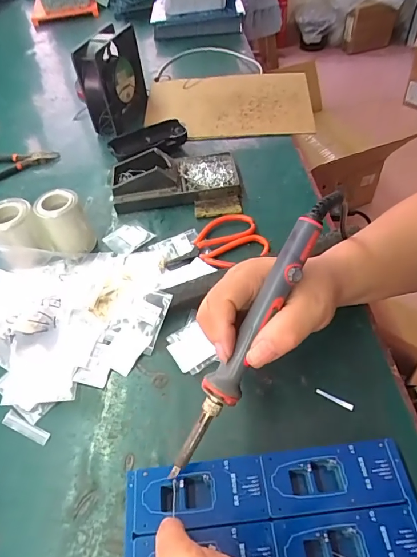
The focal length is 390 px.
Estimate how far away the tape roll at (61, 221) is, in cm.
43.4
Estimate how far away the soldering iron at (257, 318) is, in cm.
26.8
